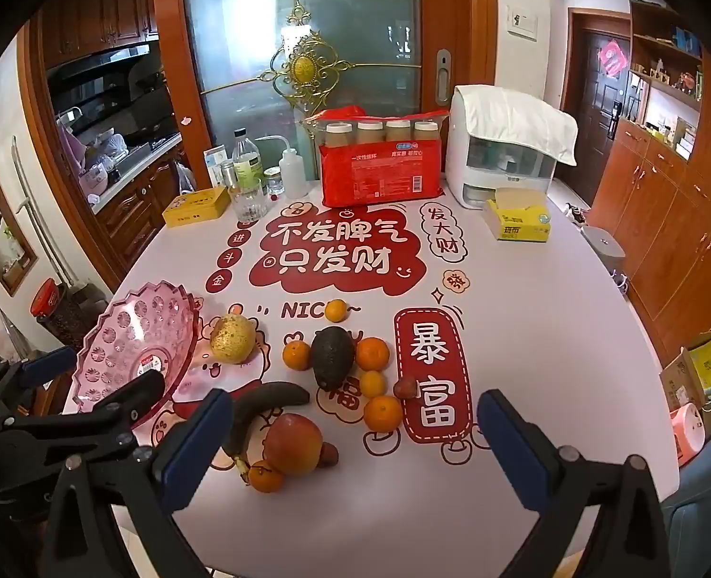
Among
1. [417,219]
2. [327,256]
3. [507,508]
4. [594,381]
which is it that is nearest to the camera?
[507,508]

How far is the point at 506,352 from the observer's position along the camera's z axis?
38.0 centimetres

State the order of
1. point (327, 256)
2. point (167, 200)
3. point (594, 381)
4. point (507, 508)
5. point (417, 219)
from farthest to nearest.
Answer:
point (167, 200), point (417, 219), point (327, 256), point (594, 381), point (507, 508)

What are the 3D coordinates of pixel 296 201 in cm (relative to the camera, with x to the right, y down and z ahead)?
(-14.8, -22.1, 70.0)

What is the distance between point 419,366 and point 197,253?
527 mm

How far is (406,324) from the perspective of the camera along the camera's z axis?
425mm

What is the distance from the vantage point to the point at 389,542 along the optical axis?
0.727ft

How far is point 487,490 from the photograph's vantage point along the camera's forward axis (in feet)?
0.823

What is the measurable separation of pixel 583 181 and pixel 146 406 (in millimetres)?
3351

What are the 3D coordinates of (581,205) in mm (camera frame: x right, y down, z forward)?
(2203, -863, 2126)

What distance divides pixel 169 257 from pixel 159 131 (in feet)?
5.657

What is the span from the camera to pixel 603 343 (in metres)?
0.367

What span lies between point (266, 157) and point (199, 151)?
218mm

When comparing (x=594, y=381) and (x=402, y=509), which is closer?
(x=402, y=509)

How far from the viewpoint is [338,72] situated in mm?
589

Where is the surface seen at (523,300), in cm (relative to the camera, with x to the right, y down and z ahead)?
(29.3, 1.6, 44.6)

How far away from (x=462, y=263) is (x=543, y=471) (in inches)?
19.22

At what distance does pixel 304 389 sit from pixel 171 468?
29.2 cm

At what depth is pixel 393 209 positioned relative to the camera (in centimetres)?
65.3

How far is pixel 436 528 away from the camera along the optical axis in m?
0.228

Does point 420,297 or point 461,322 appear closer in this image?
point 461,322

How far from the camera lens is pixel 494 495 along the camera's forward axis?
24.5cm
